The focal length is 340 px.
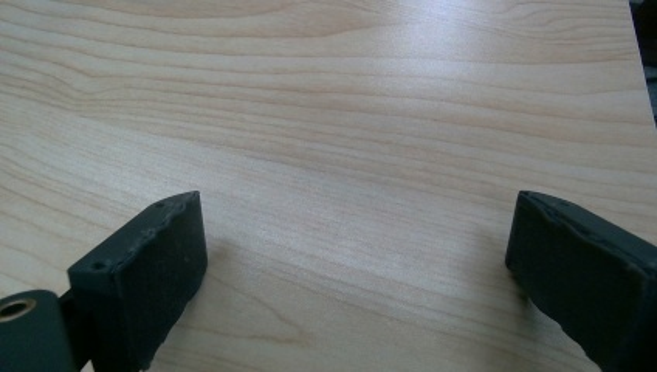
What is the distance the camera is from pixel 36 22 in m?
0.149

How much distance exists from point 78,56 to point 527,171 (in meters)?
0.185

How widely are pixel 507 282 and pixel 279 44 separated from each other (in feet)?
0.412

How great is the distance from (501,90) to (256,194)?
0.107m

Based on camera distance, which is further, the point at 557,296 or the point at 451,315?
the point at 451,315

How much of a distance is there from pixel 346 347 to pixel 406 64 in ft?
0.371

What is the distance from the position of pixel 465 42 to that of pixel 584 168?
0.072 m

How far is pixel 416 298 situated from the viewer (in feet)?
0.334

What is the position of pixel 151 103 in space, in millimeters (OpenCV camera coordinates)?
(-68, -32, 129)

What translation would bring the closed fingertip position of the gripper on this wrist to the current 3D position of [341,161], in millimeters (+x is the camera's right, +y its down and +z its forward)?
(-4, -17, 10)

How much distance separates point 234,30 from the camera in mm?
148

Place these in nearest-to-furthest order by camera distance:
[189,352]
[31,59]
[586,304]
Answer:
[586,304], [189,352], [31,59]

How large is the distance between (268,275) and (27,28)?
156 millimetres

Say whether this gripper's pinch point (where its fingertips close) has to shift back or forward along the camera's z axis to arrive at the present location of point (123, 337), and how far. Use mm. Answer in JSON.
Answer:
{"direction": "back", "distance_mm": 52}

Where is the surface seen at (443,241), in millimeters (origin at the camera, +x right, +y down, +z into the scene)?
(38, 18, 110)

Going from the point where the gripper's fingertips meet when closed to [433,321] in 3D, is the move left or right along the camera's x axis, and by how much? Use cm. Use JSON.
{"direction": "right", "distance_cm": 2.2}

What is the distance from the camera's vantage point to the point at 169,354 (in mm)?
95

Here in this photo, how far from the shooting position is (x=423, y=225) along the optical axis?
0.368 ft

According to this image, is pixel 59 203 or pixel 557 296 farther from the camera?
pixel 59 203

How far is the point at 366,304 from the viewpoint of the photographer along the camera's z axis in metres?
0.101

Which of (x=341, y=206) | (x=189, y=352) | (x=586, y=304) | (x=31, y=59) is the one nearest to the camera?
(x=586, y=304)

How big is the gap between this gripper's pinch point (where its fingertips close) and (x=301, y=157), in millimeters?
28

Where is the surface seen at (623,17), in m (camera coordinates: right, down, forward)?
(0.140, -0.080, 0.158)

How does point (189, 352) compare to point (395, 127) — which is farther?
point (395, 127)

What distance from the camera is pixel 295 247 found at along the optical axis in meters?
0.108

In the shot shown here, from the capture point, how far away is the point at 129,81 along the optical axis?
0.133 m

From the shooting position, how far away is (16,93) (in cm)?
13.0
